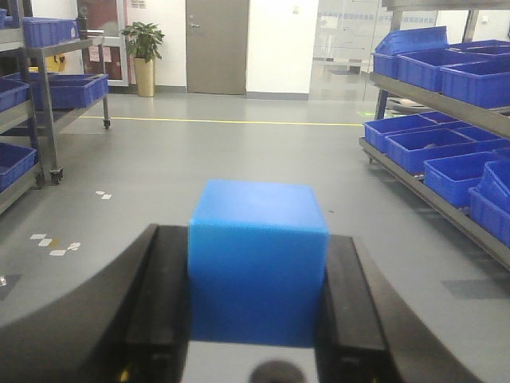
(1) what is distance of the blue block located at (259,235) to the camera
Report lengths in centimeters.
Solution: 9.1
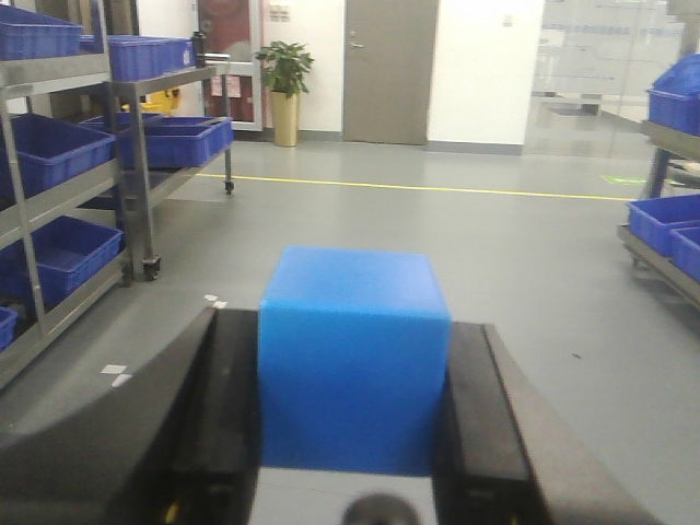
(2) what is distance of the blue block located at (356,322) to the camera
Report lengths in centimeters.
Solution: 8.9
